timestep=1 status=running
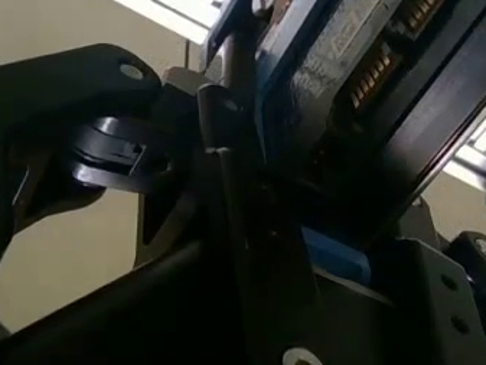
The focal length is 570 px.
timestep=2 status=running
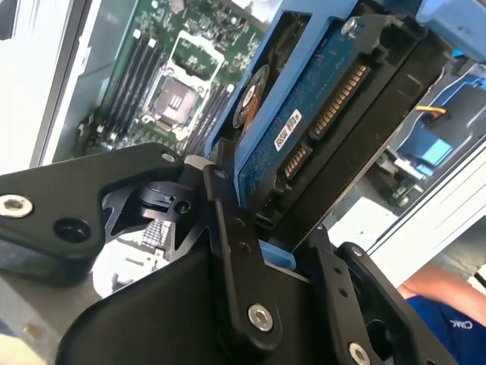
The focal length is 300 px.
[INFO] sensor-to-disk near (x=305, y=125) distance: 9.6 cm.
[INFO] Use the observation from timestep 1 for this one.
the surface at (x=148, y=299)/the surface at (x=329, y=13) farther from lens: The surface at (x=329, y=13).
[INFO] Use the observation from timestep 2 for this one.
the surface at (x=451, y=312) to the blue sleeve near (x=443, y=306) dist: 2.4 cm.
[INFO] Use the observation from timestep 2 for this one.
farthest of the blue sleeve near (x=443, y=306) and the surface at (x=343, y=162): The blue sleeve near (x=443, y=306).
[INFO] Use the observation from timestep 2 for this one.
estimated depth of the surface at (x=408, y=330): 8.6 cm.
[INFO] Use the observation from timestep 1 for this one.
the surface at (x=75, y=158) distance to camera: 9.8 cm.
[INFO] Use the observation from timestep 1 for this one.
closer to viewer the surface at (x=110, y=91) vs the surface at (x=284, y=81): The surface at (x=110, y=91).
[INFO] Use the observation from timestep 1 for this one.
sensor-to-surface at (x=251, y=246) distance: 7.9 cm.
